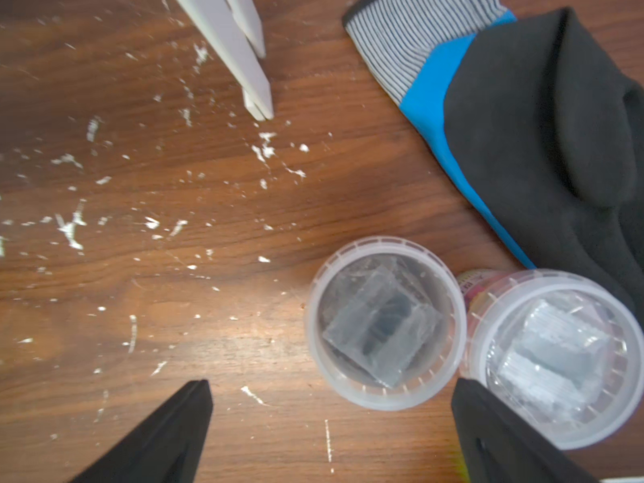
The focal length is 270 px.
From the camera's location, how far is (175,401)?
0.078 meters

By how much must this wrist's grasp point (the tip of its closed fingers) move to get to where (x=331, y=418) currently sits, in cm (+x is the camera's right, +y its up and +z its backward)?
(0.1, -6.5, -9.7)

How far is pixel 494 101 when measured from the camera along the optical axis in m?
0.158

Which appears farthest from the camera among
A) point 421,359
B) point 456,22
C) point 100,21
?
point 100,21

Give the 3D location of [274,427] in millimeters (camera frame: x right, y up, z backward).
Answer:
(-34, -125, -194)

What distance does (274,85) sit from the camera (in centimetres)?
18.1

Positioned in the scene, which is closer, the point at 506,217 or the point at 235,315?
the point at 506,217

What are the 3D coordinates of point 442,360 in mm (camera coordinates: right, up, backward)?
(54, -50, -122)

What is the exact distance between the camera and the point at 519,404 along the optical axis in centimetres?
12.5

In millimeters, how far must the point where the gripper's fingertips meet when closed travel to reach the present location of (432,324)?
56

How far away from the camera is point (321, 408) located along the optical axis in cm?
19.1

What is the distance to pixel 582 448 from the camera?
0.180m

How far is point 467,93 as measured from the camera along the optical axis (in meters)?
0.158

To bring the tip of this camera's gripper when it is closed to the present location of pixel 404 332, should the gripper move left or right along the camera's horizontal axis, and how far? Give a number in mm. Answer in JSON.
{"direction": "right", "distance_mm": 33}

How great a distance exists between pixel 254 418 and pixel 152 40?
255 millimetres

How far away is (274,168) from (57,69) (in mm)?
166

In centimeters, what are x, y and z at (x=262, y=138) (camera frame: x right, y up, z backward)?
(-4.0, 6.5, -18.3)

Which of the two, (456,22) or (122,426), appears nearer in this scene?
(456,22)

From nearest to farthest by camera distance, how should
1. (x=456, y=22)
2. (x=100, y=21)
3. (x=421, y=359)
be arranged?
1. (x=421, y=359)
2. (x=456, y=22)
3. (x=100, y=21)

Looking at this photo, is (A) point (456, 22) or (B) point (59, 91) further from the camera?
(B) point (59, 91)

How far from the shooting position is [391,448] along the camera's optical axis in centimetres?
18.9

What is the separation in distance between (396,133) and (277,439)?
0.216 metres

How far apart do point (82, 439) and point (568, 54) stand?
39.5cm

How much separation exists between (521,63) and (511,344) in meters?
0.143

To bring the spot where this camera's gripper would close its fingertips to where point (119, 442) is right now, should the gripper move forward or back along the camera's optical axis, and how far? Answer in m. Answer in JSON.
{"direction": "back", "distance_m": 0.031}

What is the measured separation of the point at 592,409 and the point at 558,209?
0.096 meters
